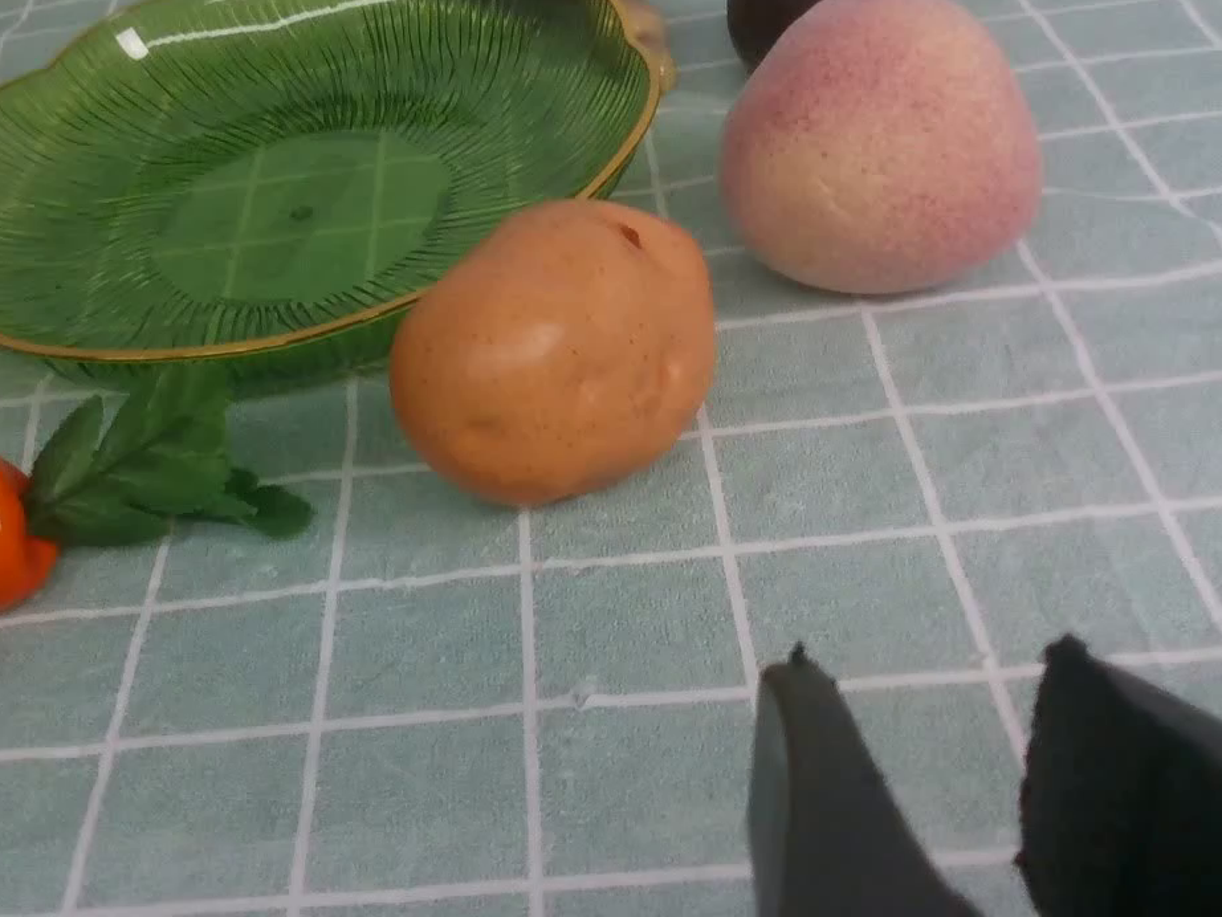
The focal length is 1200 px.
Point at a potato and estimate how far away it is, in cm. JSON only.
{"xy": [549, 347], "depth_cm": 26.1}
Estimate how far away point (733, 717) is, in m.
0.252
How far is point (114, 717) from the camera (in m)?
0.279
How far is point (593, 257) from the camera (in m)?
0.272
